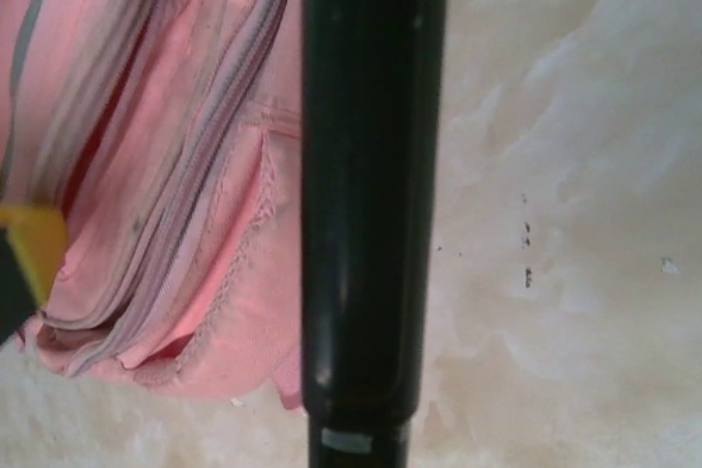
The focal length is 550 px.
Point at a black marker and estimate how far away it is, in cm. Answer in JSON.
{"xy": [373, 30], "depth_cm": 3.9}
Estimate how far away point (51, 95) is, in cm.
22.1
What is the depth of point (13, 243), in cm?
19.3
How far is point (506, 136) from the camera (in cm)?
17.7
